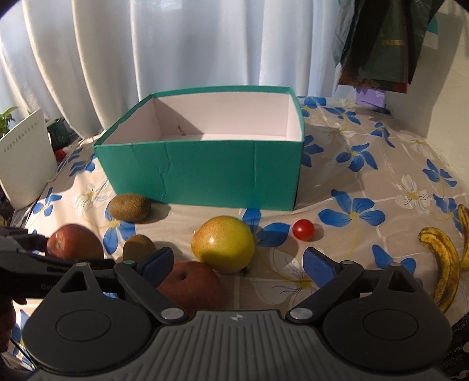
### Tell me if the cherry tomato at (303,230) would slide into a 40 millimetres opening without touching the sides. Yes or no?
yes

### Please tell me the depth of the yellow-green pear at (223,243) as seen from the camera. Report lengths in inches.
7.8

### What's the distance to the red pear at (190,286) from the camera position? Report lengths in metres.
0.173

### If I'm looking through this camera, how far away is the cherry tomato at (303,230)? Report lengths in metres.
0.247

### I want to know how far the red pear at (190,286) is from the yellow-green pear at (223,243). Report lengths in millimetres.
50

